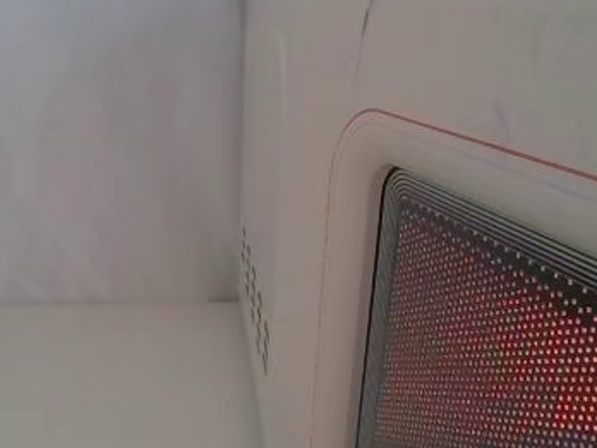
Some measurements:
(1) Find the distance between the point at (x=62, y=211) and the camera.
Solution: approximately 53.3 cm
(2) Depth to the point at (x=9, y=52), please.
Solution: approximately 49.2 cm
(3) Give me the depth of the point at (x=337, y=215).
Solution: approximately 25.5 cm
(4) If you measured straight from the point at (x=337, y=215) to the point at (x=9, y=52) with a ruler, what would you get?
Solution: approximately 34.7 cm
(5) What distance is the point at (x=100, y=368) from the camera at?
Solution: approximately 46.7 cm
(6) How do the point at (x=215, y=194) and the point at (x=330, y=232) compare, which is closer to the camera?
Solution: the point at (x=330, y=232)
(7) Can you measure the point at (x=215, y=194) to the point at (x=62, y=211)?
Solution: approximately 12.1 cm
